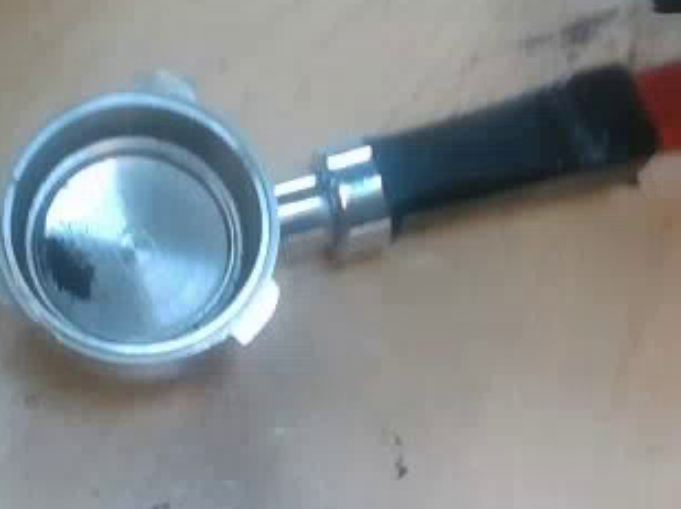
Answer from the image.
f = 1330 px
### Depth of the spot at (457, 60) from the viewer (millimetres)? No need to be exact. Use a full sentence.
The z-distance from the camera to the spot at (457, 60) is 357 mm.

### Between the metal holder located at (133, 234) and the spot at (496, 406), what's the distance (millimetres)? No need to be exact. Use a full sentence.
The straight-line distance between the metal holder located at (133, 234) and the spot at (496, 406) is 95 mm.

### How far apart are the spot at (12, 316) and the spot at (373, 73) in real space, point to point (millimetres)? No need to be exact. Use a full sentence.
The segment joining the spot at (12, 316) and the spot at (373, 73) has a length of 114 mm.

